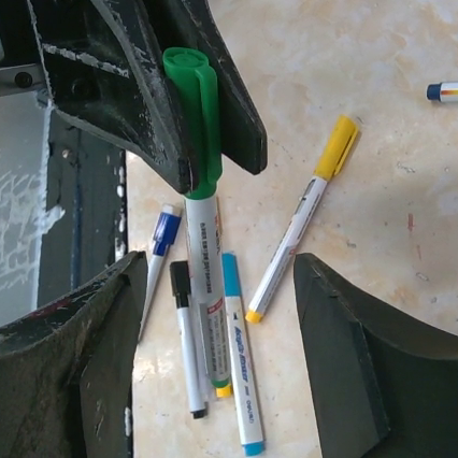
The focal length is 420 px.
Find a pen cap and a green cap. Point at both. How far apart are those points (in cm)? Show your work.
Pen cap: at (344, 134), depth ≈ 26.0 cm
Green cap: at (186, 66), depth ≈ 10.4 cm
Offset in the image plane ≈ 8.1 cm
Depth offset = 26.0 - 10.4 = 15.6 cm
Distance = √(offset in the image plane² + depth offset²) = √(8.1² + 15.6²) = 17.6 cm
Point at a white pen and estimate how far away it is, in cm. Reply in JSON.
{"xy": [241, 363], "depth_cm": 25.9}
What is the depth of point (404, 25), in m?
0.266
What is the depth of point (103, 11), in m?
0.107
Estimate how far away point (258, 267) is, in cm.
28.0
